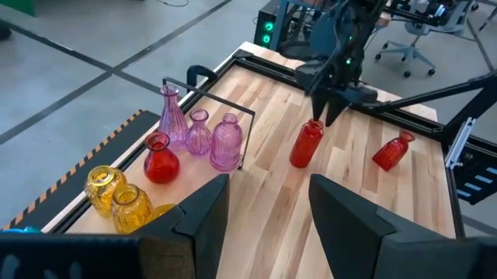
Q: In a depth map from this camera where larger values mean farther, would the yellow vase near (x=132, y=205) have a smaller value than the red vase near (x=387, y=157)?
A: yes
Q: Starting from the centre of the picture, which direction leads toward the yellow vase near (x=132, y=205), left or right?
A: left
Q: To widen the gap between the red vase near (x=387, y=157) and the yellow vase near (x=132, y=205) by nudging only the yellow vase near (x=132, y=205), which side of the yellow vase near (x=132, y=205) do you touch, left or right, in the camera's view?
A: right
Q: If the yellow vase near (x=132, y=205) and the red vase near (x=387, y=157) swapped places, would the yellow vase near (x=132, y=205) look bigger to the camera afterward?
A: no
